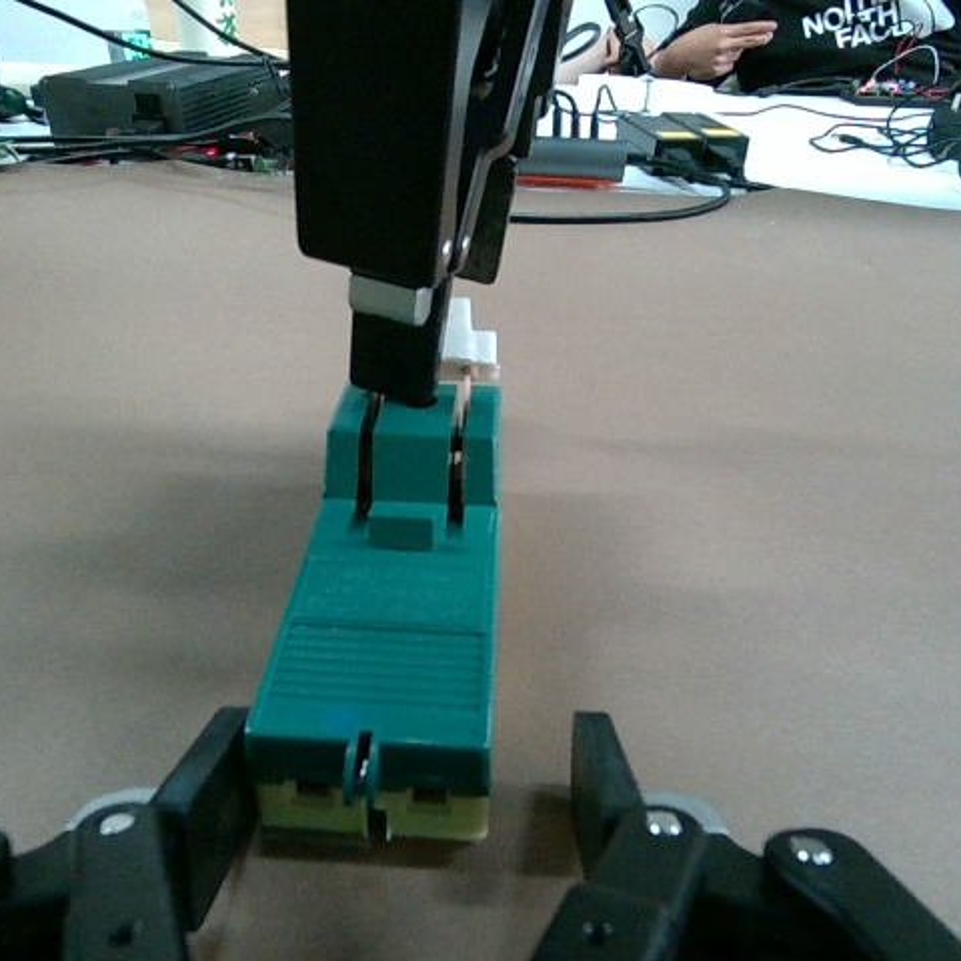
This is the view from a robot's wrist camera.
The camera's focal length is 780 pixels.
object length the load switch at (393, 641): 4 inches
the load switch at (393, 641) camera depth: 6 inches
